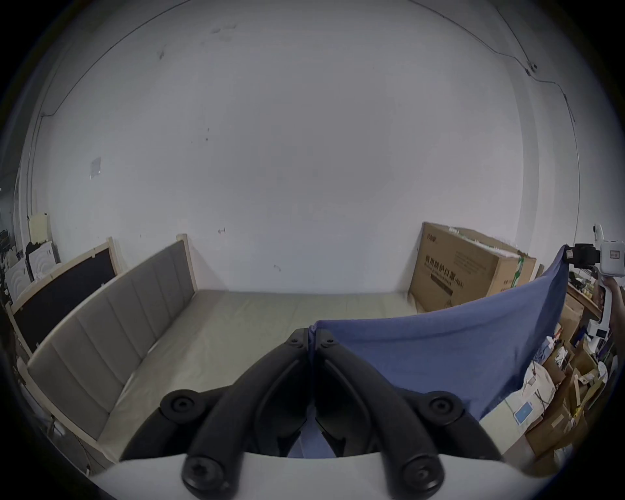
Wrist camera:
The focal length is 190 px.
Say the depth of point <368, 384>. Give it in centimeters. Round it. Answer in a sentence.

Relative to the camera, point <368, 384> sits at a depth of 6 centimeters.

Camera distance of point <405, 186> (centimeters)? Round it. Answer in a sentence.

In camera coordinates, point <405, 186> has a depth of 97 centimeters.

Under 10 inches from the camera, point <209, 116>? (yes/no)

No.

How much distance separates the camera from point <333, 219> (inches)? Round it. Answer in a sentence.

Point <333, 219> sits 40 inches from the camera.

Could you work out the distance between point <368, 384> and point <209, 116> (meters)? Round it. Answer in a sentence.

The distance separating point <368, 384> and point <209, 116> is roughly 1.25 meters.

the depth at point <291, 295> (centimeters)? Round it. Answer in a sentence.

Point <291, 295> lies at roughly 112 centimeters from the camera.

